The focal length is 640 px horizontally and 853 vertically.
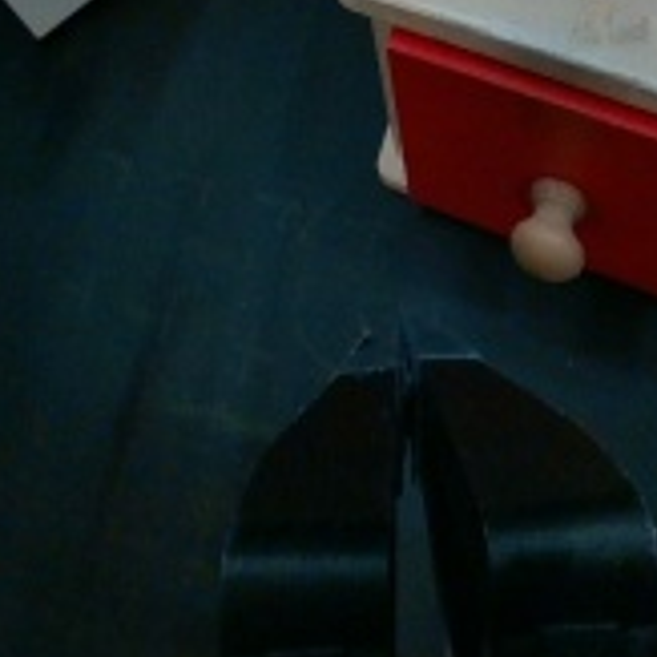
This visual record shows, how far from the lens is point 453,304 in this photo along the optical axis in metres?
0.26

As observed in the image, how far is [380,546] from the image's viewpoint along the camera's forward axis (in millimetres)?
73

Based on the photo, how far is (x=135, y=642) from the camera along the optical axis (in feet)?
0.88

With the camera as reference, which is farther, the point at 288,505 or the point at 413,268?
the point at 413,268

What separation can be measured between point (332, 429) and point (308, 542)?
0.02 metres

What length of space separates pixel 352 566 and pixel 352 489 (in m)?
0.01

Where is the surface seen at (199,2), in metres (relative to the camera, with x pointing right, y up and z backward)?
(-0.066, 0.126, -0.322)

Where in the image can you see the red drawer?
(602, 159)

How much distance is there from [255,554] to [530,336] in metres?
0.20

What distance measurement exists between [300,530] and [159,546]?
21.5 centimetres

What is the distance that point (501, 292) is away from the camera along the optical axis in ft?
0.84

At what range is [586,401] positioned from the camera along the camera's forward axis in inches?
9.41

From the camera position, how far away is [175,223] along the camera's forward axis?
0.30 m

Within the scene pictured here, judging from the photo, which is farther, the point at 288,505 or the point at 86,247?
the point at 86,247

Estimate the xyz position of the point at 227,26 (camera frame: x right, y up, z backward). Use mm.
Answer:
(-50, 114, -315)

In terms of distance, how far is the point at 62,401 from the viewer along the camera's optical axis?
0.30 metres

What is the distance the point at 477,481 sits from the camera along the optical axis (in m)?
0.08

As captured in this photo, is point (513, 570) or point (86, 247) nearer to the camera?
point (513, 570)
